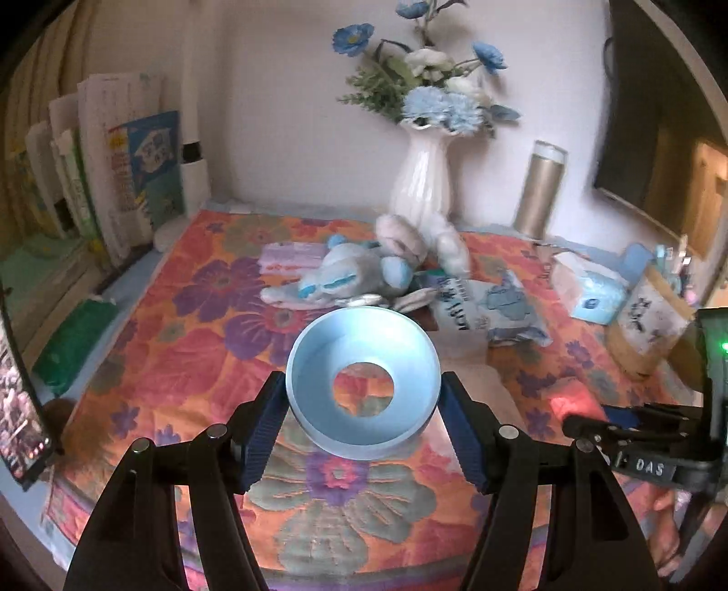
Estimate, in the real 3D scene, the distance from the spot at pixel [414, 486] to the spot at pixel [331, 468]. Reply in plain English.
Straight line: 0.054 m.

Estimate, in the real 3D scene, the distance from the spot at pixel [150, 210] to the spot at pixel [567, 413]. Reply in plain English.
Looks like 0.601 m.

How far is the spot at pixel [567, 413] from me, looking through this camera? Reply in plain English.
Approximately 0.173 m.

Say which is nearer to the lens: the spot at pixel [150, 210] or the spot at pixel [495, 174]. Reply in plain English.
the spot at pixel [150, 210]

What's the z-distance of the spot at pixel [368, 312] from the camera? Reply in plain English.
The camera is 0.120 m from the spot at pixel [368, 312].

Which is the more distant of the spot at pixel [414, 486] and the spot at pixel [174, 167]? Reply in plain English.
The spot at pixel [174, 167] is the farther one.

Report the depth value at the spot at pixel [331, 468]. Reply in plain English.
Looks like 0.153 m.

